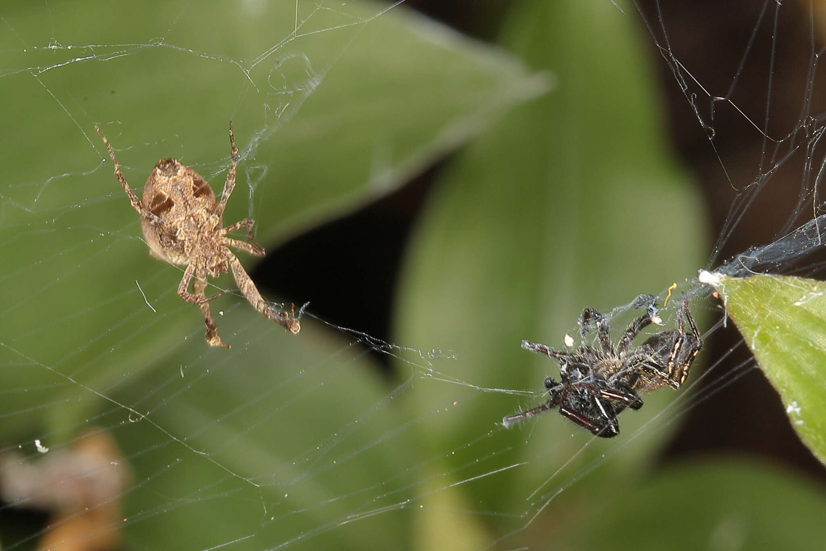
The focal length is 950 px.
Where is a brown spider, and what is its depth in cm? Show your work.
Location: (197, 235)
Edges: (96, 126), (293, 332)
Apparent size = √((293 - 96)² + (332 - 126)²) = 285 px
Physical size ≈ 1.7 cm
Depth = focal length × physical size / apparent size = 950 × 1.7 / 285 = 5.7 cm
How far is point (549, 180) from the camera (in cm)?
6.5
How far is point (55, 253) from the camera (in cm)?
5.6
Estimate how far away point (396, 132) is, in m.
0.060
